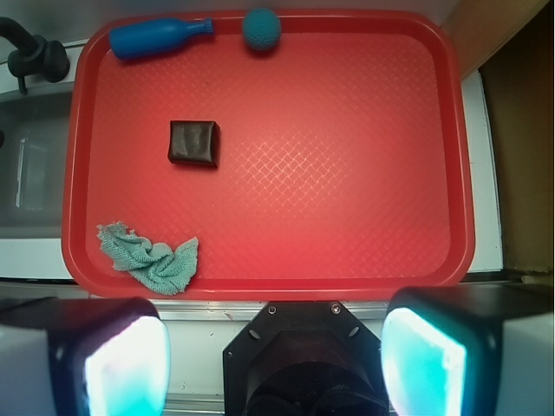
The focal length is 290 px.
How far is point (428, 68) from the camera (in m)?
0.321
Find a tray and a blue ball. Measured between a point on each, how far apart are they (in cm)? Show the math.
Tray: pixel (347, 173), depth ≈ 31.0 cm
Blue ball: pixel (260, 28), depth ≈ 30.1 cm
Difference across the image ≈ 18.4 cm
Depth difference = 31.0 - 30.1 = 0.9 cm
Total distance = √(difference across the image² + depth difference²) = √(18.4² + 0.9²) = 18.4 cm
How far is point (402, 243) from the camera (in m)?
0.302
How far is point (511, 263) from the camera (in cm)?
29.8
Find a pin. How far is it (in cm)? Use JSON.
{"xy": [155, 37], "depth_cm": 30.9}
